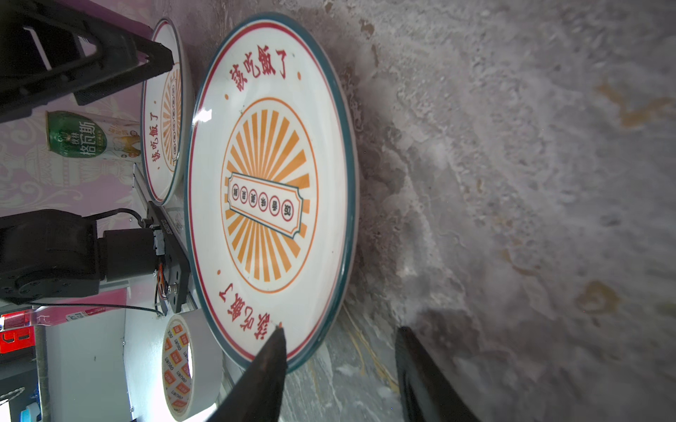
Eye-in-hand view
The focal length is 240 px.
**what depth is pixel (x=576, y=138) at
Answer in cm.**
Somewhere near 7 cm.

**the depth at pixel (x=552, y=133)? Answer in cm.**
It's about 7 cm away.

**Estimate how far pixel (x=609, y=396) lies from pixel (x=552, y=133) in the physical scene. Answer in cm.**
They're about 7 cm apart.

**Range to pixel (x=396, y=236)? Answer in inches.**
4 in from the camera.

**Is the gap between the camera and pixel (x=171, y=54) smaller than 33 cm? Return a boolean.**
true

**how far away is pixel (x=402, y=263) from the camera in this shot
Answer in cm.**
10 cm, roughly.

